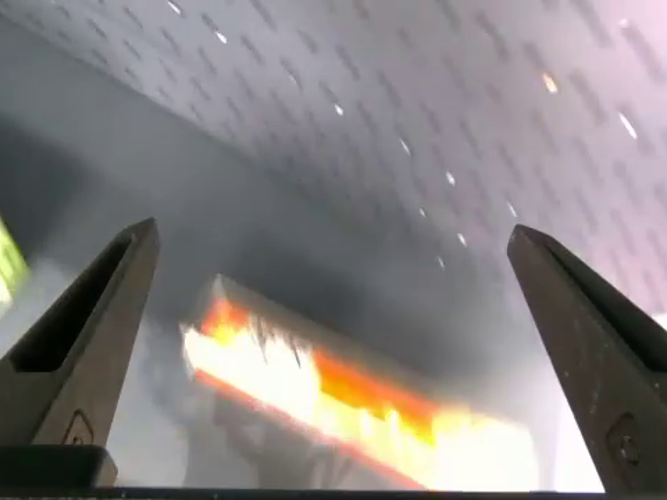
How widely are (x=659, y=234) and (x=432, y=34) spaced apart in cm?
17.0

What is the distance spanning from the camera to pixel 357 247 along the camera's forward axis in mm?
323

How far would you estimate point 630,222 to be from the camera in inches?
10.31

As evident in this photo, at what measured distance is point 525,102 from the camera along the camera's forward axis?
0.738ft

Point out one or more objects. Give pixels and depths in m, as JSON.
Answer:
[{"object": "orange box", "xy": [335, 396], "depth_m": 0.226}]

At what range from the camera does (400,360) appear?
0.988 ft

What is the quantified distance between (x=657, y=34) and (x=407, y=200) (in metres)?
0.151

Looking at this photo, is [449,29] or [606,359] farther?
[449,29]

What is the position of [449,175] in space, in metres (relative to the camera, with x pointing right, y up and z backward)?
(0.069, 0.044, -0.276)

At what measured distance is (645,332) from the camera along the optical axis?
88mm

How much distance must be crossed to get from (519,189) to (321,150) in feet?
0.395

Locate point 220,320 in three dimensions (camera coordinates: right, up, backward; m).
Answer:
(-0.055, -0.034, -0.217)

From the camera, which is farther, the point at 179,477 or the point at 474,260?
the point at 474,260

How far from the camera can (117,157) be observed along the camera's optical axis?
28.4 centimetres

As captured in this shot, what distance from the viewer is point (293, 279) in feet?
0.969

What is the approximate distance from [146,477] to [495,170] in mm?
250

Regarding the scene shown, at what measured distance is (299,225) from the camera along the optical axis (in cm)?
31.3

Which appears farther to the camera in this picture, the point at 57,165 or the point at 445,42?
the point at 57,165
